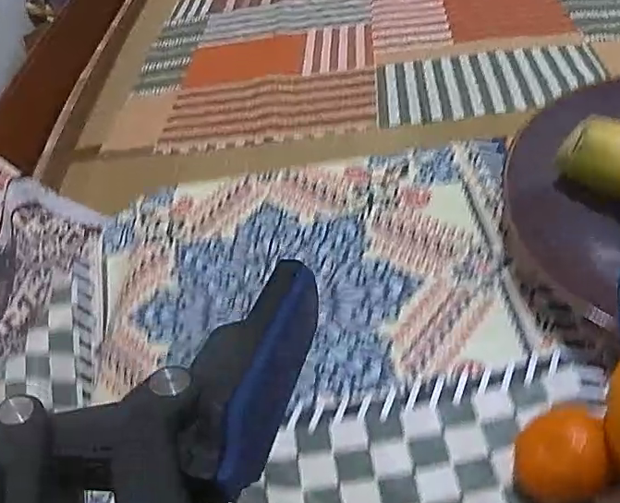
From this vantage point, how far off is pixel (x=349, y=86)? Use mm. Use a full sentence.
The z-distance from the camera to pixel (x=349, y=86) is 696 millimetres.
Find the depth of pixel (x=272, y=464). Use mm. Use a full sentence.
The distance between the camera and pixel (x=272, y=464) comes out to 227 millimetres.
What distance separates pixel (x=389, y=138) from pixel (x=124, y=13)? Use mm. Use a full sentence.
The actual distance between pixel (x=389, y=138) and pixel (x=124, y=13) is close to 657 millimetres.
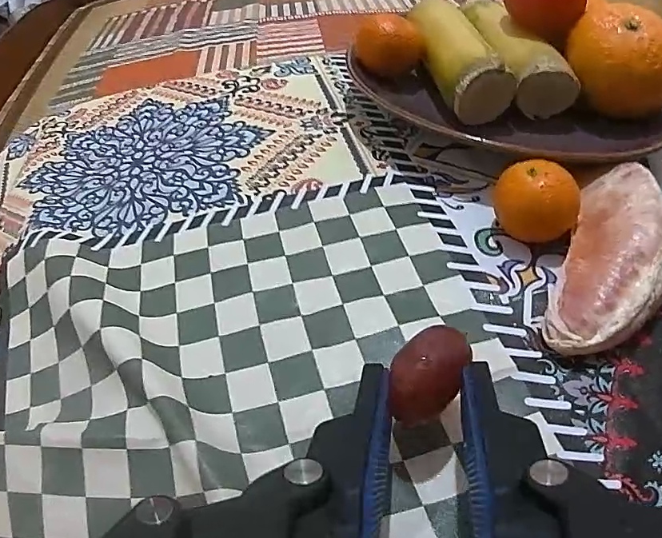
From this vantage point, how far off is pixel (x=306, y=308)? Use mm. Use a full sentence.
The z-distance from the camera to pixel (x=306, y=308) is 172 millimetres.
Find the depth of pixel (x=527, y=57). Use mm. Use a full sentence.
The distance between the camera and pixel (x=527, y=57) comes out to 214 millimetres.
What distance separates pixel (x=527, y=57) from pixel (x=612, y=526)? Use mm. Use a full sentence.
The actual distance between pixel (x=527, y=57) and pixel (x=612, y=526) is close to 221 millimetres.
